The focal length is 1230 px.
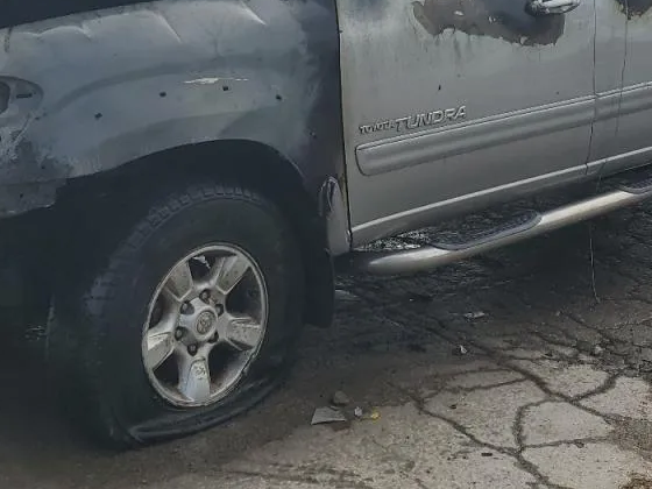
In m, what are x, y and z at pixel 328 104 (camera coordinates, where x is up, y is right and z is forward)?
(0.43, 0.01, 3.70)

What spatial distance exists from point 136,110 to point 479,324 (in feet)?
6.03

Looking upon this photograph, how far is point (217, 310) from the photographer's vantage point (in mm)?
3627

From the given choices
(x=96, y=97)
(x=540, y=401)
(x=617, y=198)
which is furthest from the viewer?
(x=617, y=198)

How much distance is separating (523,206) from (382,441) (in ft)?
7.68

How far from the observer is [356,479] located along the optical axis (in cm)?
344

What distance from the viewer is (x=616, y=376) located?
4.10m

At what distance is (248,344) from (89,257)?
60 cm

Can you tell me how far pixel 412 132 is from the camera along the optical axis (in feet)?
12.9

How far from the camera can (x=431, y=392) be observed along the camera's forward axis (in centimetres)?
401

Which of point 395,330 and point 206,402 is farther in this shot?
point 395,330

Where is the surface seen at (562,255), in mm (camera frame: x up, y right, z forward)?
(-47, 1040, 5386)

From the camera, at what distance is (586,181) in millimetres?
4706

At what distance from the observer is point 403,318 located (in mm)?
4702

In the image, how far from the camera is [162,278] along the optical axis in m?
3.42

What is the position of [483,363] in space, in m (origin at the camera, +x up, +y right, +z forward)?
(-0.41, 0.54, 4.24)

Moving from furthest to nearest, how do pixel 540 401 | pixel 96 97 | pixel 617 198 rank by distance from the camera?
1. pixel 617 198
2. pixel 540 401
3. pixel 96 97

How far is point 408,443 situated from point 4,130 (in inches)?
57.9

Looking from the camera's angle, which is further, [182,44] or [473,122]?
[473,122]

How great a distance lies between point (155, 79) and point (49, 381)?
88 cm

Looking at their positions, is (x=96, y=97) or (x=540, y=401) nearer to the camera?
(x=96, y=97)

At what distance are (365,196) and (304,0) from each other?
66 cm

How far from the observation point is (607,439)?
3.65 metres
